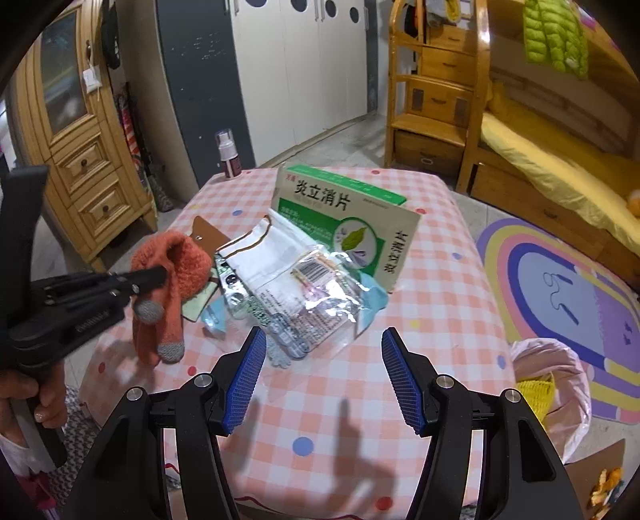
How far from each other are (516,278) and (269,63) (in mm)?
1575

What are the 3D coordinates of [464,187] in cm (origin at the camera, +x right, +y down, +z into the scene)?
(74.8, -44.6, 109.5)

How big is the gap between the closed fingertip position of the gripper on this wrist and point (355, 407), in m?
0.07

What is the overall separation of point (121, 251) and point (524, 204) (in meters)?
2.13

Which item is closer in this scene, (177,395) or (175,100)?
(177,395)

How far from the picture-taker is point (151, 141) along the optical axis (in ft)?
3.10

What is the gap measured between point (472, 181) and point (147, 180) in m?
1.76

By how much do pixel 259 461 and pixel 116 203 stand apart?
1212mm

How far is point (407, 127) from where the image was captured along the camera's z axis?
1100 mm

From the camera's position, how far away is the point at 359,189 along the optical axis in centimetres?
21.6

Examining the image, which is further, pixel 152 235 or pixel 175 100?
pixel 152 235

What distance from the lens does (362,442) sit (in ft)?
0.47

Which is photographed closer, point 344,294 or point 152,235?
point 344,294

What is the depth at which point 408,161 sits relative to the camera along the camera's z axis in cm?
130.8

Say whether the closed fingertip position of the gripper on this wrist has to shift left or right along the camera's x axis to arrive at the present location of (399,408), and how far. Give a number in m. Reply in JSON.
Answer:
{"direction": "right", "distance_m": 0.056}

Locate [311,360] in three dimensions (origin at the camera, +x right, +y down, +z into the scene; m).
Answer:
(-0.009, 0.071, 0.190)

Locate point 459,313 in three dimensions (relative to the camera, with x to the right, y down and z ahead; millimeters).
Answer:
(130, 40, 207)

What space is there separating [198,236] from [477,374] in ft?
1.10

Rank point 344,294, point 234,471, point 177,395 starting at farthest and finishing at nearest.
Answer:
point 344,294
point 234,471
point 177,395

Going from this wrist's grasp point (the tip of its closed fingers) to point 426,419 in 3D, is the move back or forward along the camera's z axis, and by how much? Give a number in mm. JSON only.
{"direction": "back", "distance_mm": 73}

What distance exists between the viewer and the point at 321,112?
1.54 meters

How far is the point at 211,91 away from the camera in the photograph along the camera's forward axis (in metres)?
0.81

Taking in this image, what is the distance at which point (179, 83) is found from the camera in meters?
0.66

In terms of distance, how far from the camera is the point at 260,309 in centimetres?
20.9

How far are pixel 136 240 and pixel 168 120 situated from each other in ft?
2.16

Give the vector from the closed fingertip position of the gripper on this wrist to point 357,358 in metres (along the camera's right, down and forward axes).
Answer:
(0.027, 0.033, 0.059)

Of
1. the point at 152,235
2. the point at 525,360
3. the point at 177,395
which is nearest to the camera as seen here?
the point at 177,395
